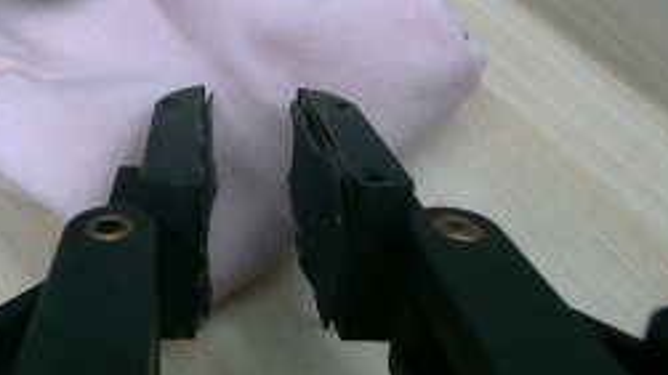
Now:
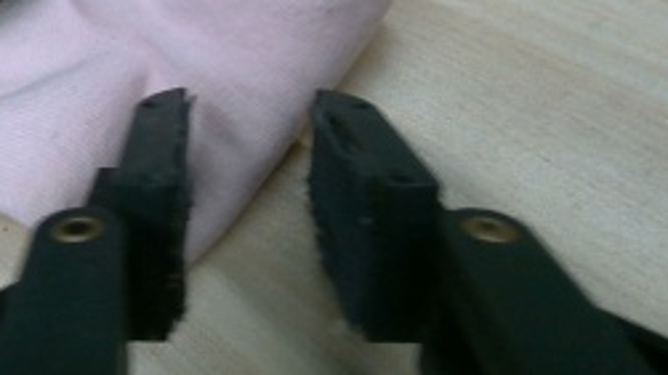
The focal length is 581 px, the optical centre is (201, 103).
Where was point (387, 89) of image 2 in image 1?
[434, 165]
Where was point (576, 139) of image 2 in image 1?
[596, 259]
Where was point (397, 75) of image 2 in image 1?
[446, 154]
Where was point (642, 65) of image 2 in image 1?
[664, 205]
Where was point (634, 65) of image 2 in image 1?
[658, 203]
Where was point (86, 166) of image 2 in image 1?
hidden
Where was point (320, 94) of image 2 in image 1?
on the gripper
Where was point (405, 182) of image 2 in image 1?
on the gripper
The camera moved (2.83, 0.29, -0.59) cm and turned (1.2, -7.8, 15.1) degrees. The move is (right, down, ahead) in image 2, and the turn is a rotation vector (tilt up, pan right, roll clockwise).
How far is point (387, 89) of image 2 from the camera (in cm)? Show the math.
Match in image 1: (434, 165)
Lens distortion: small
Corrected for the turn = (434, 165) rotated by (-1.2, 7.8, -15.1) degrees = (542, 104)
Disparity in x = 542 - 387 = 155 px
Pixels from centre = 542 - 201 = 341 px
Depth = (focal length · move right - pixels from centre · move ahead) / disparity = (581 · 2.83 - 341 · (-0.59)) / 155 = (1644.23 - (-201.19)) / 155 = 1845.42 / 155 = 11.9 cm
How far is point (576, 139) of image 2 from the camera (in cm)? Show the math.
Match in image 1: (596, 259)
Lens distortion: small
Corrected for the turn = (596, 259) rotated by (-1.2, 7.8, -15.1) degrees = (759, 158)
Disparity in x = 759 - 576 = 183 px
Pixels from centre = 759 - 201 = 558 px
Depth = (focal length · move right - pixels from centre · move ahead) / disparity = (581 · 2.83 - 558 · (-0.59)) / 183 = (1644.23 - (-329.22)) / 183 = 1973.45 / 183 = 10.8 cm
